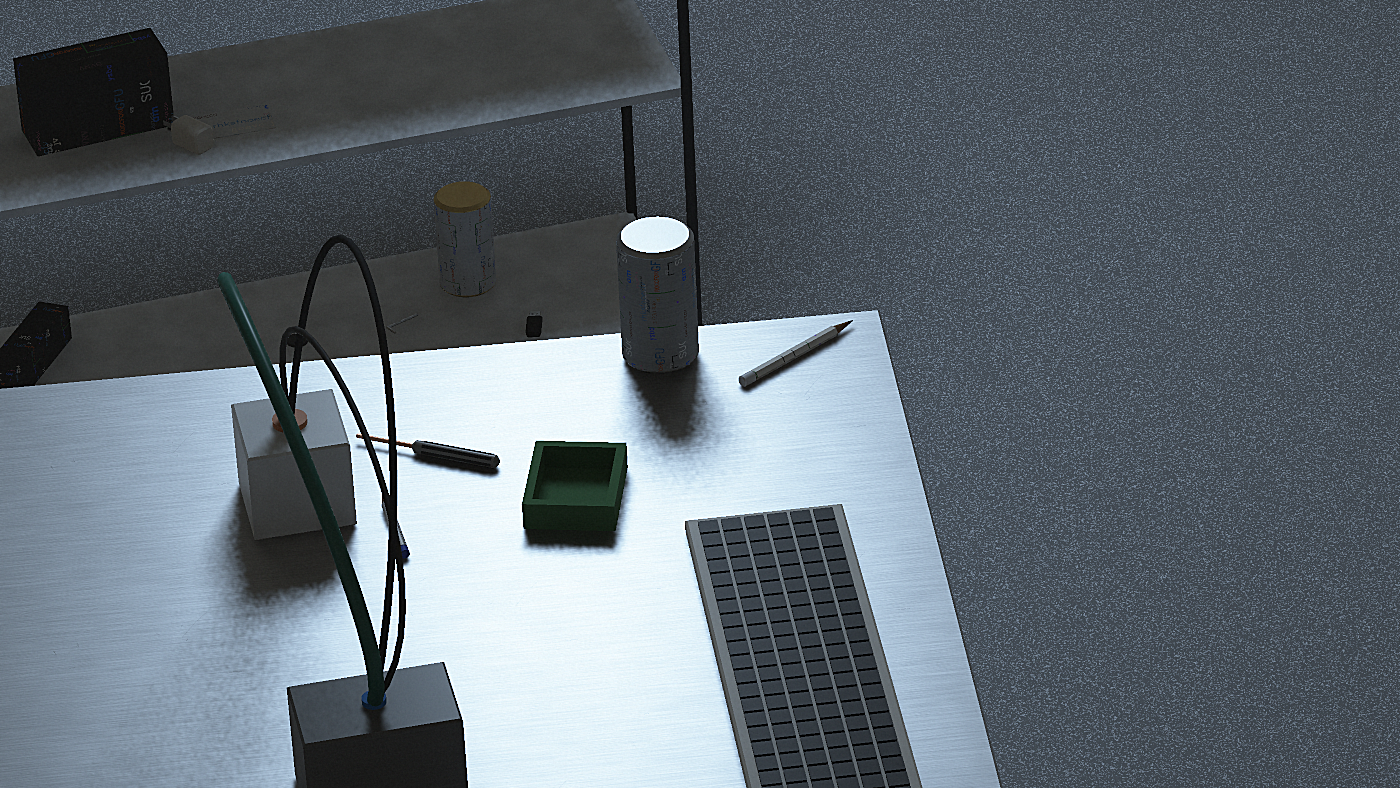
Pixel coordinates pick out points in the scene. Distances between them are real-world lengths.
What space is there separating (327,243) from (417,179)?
2283 millimetres

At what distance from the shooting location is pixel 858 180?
6.501 meters

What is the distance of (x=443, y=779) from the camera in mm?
4111

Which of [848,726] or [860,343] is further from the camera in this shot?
[860,343]

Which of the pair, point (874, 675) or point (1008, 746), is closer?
point (874, 675)

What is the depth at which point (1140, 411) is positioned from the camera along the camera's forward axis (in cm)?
606.1

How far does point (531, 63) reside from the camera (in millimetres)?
6106

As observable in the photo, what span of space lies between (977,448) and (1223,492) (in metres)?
0.283

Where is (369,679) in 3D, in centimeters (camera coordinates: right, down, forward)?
(-24.8, 21.4, 406.7)

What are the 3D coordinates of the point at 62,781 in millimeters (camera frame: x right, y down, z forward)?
(-491, 299, 4183)

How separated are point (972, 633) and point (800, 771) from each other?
160.2cm

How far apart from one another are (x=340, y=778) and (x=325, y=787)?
0.013 m

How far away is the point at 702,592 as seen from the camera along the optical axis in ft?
14.242

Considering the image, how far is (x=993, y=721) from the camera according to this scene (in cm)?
558.9

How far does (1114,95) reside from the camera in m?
6.647

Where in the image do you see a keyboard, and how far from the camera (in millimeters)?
(799, 651), 4267 millimeters

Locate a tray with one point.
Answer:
(575,485)

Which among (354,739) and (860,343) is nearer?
(354,739)

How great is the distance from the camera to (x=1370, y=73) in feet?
21.881
